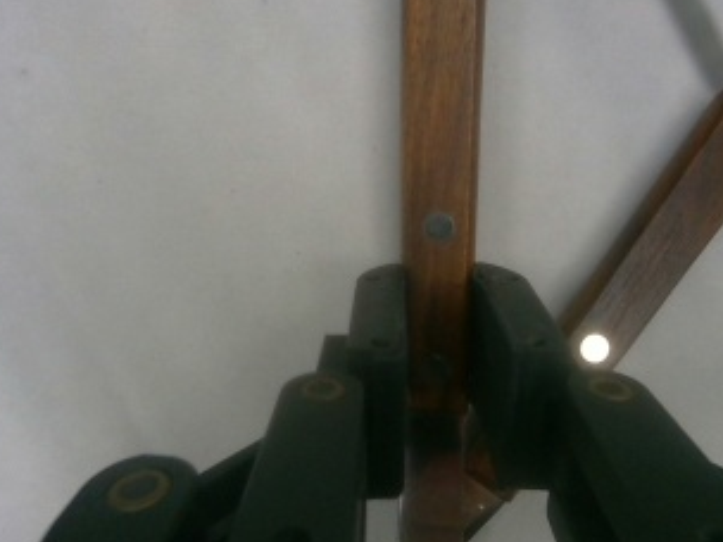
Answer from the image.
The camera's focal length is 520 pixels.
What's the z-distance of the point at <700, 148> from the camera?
0.100 metres.
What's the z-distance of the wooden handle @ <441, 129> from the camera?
0.080 metres.
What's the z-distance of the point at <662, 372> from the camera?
0.112 metres.
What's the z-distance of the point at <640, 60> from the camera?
0.110 metres.
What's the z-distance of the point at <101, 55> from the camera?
0.119 metres.
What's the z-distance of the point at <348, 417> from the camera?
0.062 metres.
